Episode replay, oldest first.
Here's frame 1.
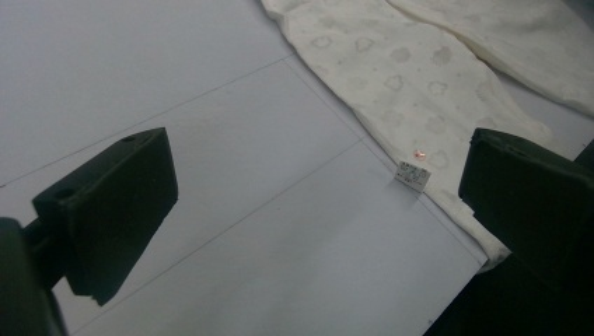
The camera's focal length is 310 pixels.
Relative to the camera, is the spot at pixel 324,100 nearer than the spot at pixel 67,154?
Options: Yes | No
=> No
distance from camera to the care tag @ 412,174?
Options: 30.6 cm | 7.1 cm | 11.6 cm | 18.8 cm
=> 18.8 cm
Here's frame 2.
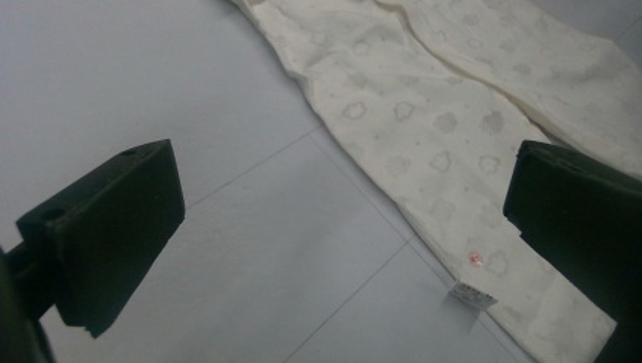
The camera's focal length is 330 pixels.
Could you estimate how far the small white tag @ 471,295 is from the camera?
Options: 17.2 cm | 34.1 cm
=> 17.2 cm
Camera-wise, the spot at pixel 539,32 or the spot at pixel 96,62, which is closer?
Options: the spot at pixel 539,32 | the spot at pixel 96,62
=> the spot at pixel 96,62
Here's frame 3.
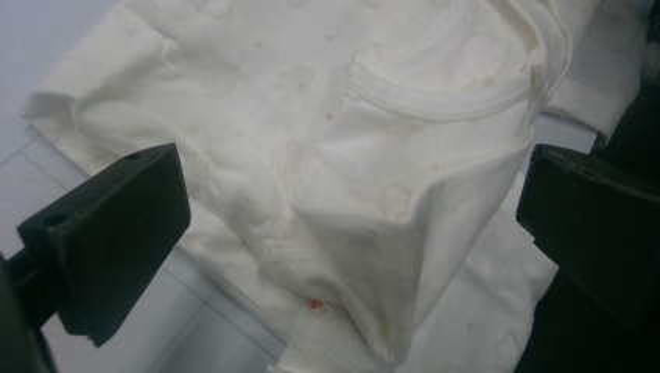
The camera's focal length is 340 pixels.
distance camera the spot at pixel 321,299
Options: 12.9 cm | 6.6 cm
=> 12.9 cm
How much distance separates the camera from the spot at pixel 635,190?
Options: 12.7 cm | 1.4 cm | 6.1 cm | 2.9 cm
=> 6.1 cm
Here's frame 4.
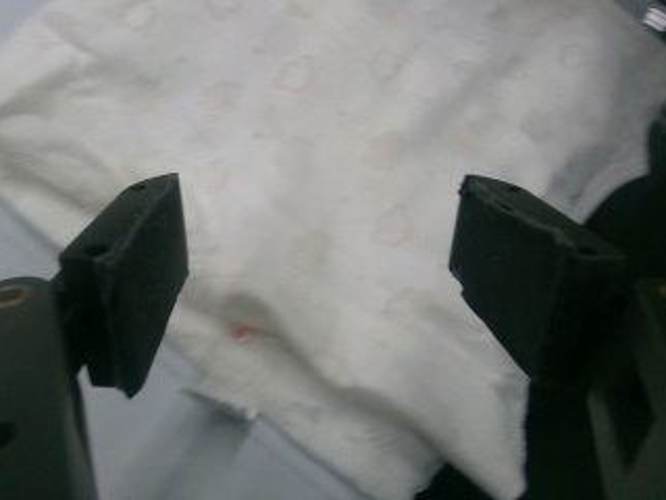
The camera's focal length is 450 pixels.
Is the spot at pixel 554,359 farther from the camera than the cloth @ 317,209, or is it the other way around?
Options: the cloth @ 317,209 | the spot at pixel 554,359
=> the cloth @ 317,209
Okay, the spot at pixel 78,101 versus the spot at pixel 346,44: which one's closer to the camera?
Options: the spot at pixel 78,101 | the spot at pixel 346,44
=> the spot at pixel 78,101
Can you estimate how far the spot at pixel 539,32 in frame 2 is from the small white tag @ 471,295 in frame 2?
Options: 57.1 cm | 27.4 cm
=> 27.4 cm
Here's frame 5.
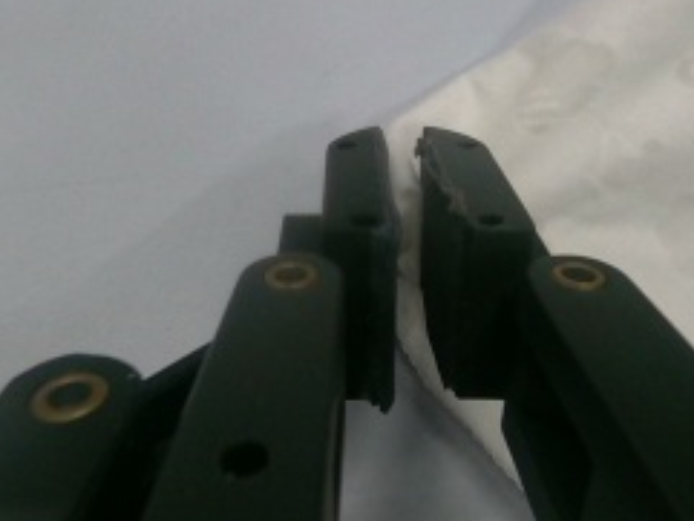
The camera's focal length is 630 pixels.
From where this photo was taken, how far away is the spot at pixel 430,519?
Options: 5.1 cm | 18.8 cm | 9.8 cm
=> 9.8 cm
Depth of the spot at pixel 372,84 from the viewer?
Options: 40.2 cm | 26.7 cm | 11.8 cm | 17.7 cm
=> 11.8 cm
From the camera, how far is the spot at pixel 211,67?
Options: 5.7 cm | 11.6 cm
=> 11.6 cm
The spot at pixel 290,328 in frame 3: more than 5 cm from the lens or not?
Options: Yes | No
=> Yes
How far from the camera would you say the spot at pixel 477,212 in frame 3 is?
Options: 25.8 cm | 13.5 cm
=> 13.5 cm
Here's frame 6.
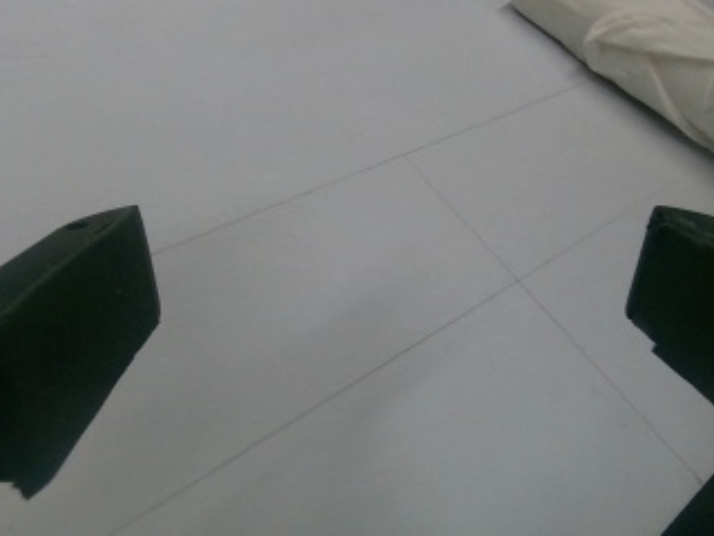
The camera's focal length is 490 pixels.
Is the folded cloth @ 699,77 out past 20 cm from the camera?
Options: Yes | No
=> Yes
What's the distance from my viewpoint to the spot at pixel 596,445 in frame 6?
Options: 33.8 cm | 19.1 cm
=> 19.1 cm
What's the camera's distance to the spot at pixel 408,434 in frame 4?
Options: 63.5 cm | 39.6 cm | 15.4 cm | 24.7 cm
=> 15.4 cm
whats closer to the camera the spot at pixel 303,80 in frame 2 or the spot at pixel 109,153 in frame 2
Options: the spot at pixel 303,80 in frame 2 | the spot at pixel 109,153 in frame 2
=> the spot at pixel 109,153 in frame 2
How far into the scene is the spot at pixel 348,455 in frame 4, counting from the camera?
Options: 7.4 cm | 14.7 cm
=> 14.7 cm
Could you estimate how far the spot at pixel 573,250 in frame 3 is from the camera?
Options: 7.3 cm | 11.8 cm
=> 7.3 cm
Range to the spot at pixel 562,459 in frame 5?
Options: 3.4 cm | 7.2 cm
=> 7.2 cm
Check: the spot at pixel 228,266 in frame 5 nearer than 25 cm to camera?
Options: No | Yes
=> Yes
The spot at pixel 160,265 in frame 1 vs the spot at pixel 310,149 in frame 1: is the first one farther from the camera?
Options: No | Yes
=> No
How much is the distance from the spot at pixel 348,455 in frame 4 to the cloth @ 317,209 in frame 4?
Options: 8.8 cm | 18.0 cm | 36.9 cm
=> 8.8 cm
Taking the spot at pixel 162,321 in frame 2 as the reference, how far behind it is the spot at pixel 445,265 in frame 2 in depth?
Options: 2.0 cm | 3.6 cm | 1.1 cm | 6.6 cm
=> 3.6 cm
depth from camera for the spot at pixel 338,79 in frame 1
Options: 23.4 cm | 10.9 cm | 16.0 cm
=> 23.4 cm
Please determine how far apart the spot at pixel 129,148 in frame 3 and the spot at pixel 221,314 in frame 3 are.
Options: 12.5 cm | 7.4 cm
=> 7.4 cm
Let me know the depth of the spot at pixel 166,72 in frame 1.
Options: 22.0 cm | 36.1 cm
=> 22.0 cm
